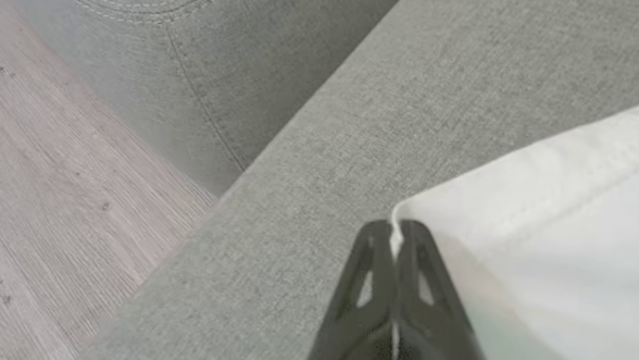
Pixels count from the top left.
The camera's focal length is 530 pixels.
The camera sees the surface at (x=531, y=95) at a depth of 6.1 inches.
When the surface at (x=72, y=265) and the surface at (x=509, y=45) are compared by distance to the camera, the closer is the surface at (x=509, y=45).
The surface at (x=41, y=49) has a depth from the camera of 33.6 inches.
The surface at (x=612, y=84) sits 5.7 inches from the camera.
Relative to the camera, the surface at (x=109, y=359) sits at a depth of 7.3 inches.
